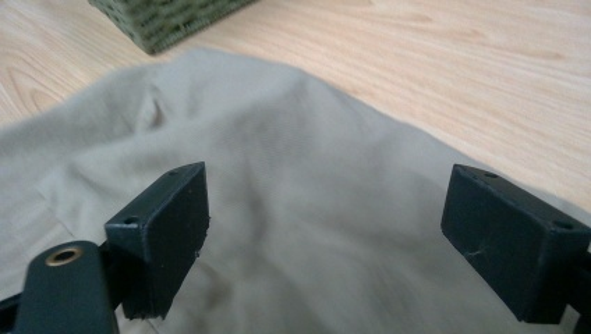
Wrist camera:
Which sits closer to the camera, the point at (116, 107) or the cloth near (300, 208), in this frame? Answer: The cloth near (300, 208) sits closer.
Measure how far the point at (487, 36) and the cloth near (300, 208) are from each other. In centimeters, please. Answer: My estimate is 17.7 cm.
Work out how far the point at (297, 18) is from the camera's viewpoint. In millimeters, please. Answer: 242 mm or so.
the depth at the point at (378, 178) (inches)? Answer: 5.4 in or so.
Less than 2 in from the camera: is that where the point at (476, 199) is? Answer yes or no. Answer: No.
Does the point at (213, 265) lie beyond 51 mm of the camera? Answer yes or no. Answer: Yes.
